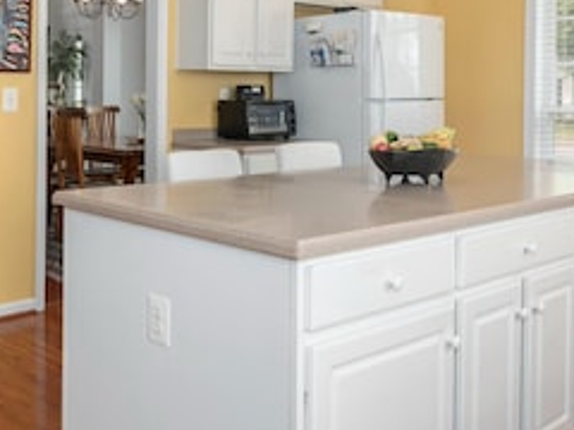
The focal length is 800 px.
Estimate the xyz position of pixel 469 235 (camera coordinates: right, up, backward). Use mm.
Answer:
(485, -45, -2355)

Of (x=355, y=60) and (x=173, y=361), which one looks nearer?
(x=173, y=361)

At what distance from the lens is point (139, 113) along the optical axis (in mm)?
8198

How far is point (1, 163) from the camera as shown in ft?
13.5

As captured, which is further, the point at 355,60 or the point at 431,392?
the point at 355,60

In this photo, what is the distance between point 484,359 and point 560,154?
11.7 ft

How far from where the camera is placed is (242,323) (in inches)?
75.4

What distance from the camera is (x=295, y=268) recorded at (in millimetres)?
1790

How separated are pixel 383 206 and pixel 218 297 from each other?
62 cm

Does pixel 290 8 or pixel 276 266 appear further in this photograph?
pixel 290 8

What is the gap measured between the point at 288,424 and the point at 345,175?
1487mm

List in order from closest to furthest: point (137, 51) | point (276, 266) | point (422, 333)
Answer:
point (276, 266) < point (422, 333) < point (137, 51)

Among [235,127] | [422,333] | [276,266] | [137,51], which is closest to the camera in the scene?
[276,266]

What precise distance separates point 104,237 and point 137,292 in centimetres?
21

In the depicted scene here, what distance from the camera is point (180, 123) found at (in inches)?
204

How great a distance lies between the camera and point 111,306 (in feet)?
7.46

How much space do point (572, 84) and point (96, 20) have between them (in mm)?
5398

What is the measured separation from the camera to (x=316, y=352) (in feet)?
6.14

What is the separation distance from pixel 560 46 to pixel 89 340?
4.28 meters

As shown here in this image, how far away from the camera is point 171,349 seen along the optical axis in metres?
2.11

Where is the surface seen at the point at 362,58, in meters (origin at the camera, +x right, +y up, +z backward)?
(0.46, 1.00, -5.19)

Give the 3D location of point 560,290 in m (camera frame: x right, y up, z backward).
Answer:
(0.86, -0.23, -2.85)

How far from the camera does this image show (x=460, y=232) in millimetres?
2316
